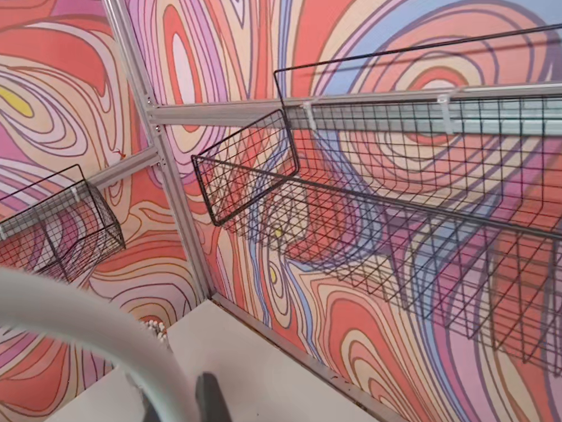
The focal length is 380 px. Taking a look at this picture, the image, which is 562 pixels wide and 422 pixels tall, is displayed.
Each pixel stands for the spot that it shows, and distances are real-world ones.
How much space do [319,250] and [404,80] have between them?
292mm

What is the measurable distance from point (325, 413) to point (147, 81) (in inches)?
26.65

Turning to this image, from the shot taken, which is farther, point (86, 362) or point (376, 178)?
point (86, 362)

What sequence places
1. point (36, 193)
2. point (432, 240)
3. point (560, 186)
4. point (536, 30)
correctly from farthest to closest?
point (36, 193)
point (432, 240)
point (560, 186)
point (536, 30)

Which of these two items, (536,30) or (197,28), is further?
(197,28)

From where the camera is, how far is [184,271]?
3.138 feet

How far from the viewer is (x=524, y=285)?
18.06 inches

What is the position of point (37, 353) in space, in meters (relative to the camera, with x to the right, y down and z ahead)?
(-0.518, 0.288, 0.728)

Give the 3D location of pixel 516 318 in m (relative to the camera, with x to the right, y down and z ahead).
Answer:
(0.235, 0.102, 0.479)

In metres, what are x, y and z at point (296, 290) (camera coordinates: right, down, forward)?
(0.020, 0.134, 0.738)

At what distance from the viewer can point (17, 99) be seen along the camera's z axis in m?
0.615

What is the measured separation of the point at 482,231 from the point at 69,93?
70.8 cm

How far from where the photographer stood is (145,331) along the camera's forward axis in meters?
0.061

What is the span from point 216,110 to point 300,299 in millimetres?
360

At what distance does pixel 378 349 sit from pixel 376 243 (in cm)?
17.9

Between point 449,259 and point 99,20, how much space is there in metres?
0.728

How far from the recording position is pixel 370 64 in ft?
1.495

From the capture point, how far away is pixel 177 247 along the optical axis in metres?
0.929

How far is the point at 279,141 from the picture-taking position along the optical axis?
1.990ft

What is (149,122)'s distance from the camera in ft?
2.641

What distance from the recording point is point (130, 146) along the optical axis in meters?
0.797

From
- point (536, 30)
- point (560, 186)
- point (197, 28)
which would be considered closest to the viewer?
point (536, 30)

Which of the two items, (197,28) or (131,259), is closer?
(197,28)
